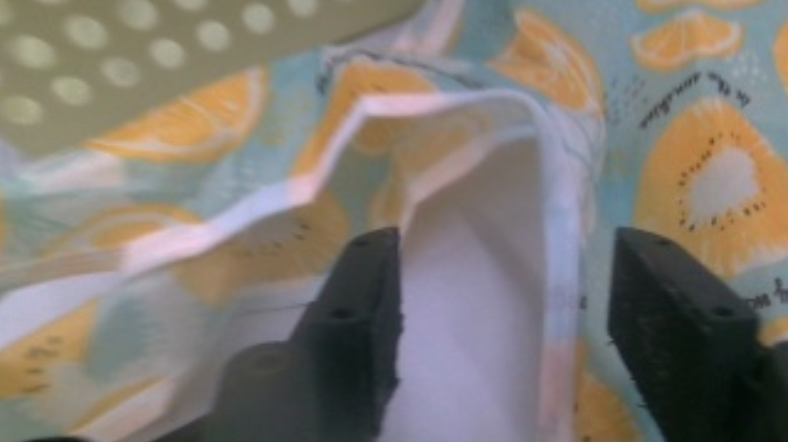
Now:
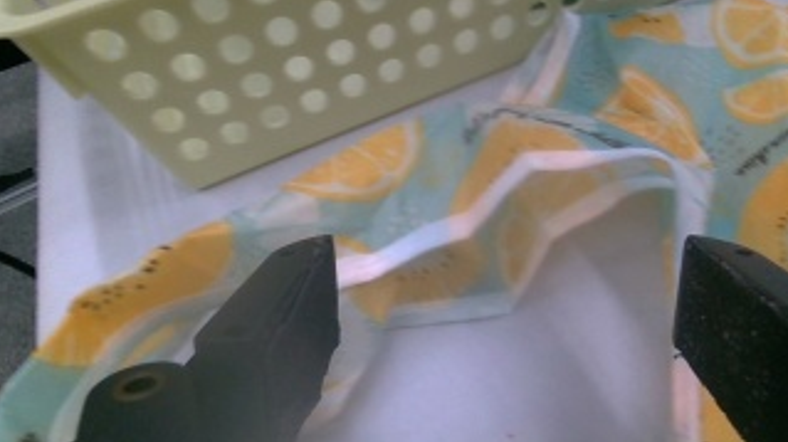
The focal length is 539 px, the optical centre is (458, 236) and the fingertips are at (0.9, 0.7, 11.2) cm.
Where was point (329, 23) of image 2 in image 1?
out of view
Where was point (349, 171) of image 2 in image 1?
[171, 126]
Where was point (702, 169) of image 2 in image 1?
[590, 117]
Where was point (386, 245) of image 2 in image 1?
[218, 214]
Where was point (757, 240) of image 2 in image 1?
[656, 201]
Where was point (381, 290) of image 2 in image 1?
[214, 267]
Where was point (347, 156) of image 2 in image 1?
[172, 109]
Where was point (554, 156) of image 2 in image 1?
[397, 100]
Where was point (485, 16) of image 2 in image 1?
out of view
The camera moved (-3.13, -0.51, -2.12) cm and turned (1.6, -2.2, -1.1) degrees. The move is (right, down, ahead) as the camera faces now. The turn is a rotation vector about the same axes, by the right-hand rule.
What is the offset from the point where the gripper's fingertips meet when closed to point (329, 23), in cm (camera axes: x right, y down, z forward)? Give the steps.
Match in image 1: out of view, so can't triangulate
Depth ≈ 17.0 cm
Right of the camera = (x − centre x) × depth / focal length = (329 − 458) × 17.0 / 539 = -4.1 cm
Down from the camera = (y − centre y) × depth / focal length = (23 − 236) × 17.0 / 539 = -6.7 cm
From the fingertips = (right, down, depth) − fingertips = (-4.1, -6.7, 17.0) − (0.9, 0.7, 11.2) = (-5.0, -7.4, 5.8) cm
Between the fingers? no
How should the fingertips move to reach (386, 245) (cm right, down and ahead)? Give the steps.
Match in image 1: (218, 214)
Lens distortion: small
With the camera's turn undone = (218, 214) rotated by (-1.6, 2.2, 1.1) degrees = (243, 225)
Disparity in x = 243 − 386 = -143 px
Pixels from centre = 243 − 458 = -215 px
Depth = (focal length × move right − pixels from centre × move ahead) / disparity = (539 × (-3.13) − (-215) × (-2.12)) / (-143) = (-1687.07 − 455.8) / (-143) = -2142.87 / (-143) = 15.0 cm
Right of the camera = (x − centre x) × depth / focal length = (386 − 458) × 15.0 / 539 = -2.0 cm
Down from the camera = (y − centre y) × depth / focal length = (245 − 236) × 15.0 / 539 = 0.3 cm
From the fingertips = (right, down, depth) − fingertips = (-2.0, 0.3, 15.0) − (0.9, 0.7, 11.2) = (-2.9, -0.4, 3.8) cm
Between the fingers? no
